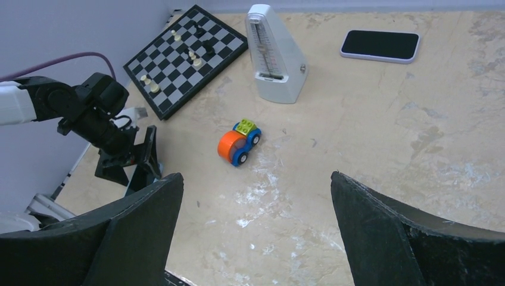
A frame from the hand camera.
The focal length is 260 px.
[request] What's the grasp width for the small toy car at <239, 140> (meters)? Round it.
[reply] 0.06m
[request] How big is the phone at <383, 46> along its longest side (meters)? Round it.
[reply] 0.15m
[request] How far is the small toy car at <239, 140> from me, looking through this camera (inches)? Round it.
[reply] 21in
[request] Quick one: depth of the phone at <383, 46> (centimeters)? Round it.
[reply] 55cm
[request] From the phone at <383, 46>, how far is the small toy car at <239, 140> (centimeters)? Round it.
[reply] 37cm
